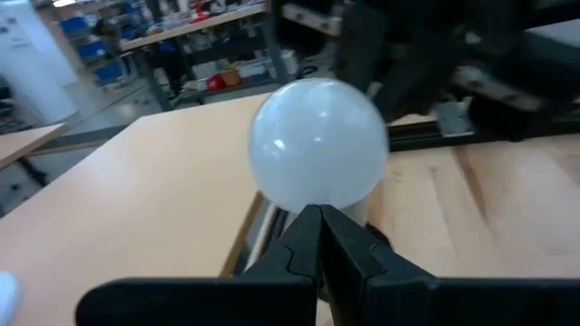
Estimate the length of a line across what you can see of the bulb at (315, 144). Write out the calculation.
Actual span ≈ 6.1 cm
Edges: (248, 150), (387, 138)
Apparent span = √((387 − 248)² + (150 − 138)²) = 140 px
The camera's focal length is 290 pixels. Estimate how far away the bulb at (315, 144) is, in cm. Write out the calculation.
Depth = focal length × actual span / apparent span = 290 × 6.1 / 140 = 12.6 cm
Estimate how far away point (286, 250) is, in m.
0.068
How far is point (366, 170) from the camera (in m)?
0.121
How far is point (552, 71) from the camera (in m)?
0.148
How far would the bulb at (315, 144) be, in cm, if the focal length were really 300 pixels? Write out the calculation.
Depth = focal length × actual span / apparent span = 300 × 6.1 / 140 = 13.1 cm
